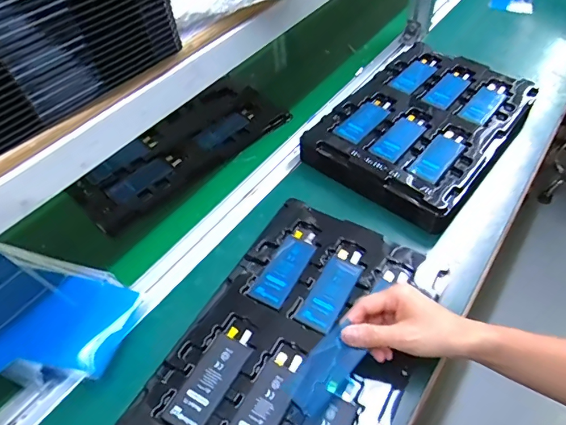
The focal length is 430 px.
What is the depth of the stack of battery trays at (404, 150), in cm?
66.8
